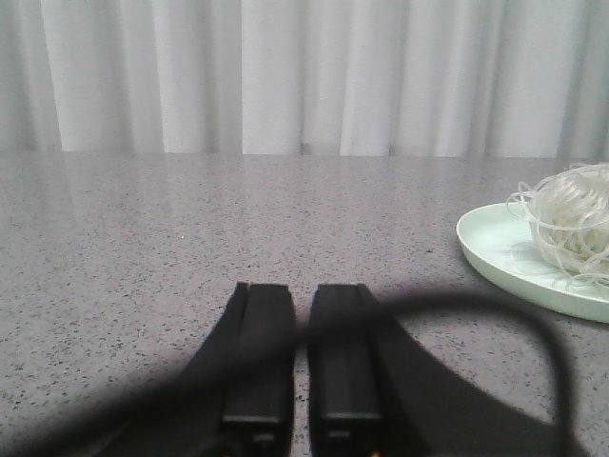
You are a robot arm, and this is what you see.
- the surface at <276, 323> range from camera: 10cm
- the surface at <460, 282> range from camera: 34cm
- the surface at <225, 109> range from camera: 73cm
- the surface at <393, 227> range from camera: 45cm
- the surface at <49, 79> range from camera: 70cm
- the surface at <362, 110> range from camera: 70cm
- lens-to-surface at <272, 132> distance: 72cm
